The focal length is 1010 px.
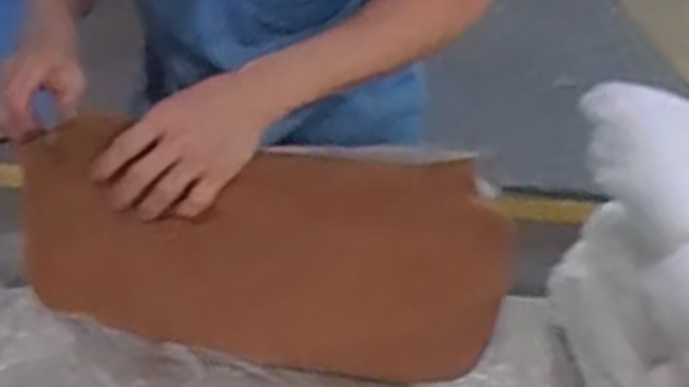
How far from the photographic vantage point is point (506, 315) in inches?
43.10

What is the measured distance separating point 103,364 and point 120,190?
0.174 metres

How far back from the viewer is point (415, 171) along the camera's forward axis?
0.877 m

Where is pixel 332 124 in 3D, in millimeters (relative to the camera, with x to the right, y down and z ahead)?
(-14, -72, 1067)

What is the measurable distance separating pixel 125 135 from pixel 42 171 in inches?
3.94

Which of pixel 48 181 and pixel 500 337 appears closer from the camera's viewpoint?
pixel 48 181

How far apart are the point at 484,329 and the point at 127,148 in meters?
0.366

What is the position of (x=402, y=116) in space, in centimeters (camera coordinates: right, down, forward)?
(6.2, -8.4, 112.2)

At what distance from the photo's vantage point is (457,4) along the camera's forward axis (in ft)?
3.221

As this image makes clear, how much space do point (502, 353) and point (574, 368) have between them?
72mm

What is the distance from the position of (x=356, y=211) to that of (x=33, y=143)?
0.961ft

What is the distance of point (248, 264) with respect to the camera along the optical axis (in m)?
0.929

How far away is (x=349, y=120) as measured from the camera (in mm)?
1075

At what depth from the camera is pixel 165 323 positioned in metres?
0.965

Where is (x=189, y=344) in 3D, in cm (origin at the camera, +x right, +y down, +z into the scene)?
(-15.1, 14.7, 96.4)

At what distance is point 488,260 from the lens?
903mm

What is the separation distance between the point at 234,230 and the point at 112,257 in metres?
0.126

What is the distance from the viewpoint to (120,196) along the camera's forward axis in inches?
34.92

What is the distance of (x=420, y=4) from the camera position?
3.113ft
